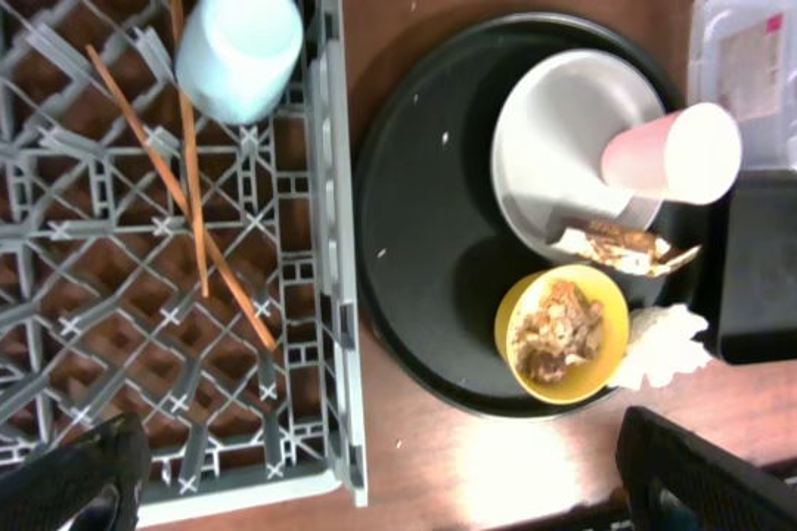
**lateral delta fingertips to the bowl at (586, 376)**
right by 179 millimetres

**How much further along its pointing direction must the tool tip go to reach the level of the bowl at (586, 376)?**
roughly 270 millimetres

**Left of the end effector or right of it, where's the white napkin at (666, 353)?**
right

**Along the gripper's pointing direction, would the white napkin lie beyond a 600 millimetres advance? Reply YES or NO.**
NO

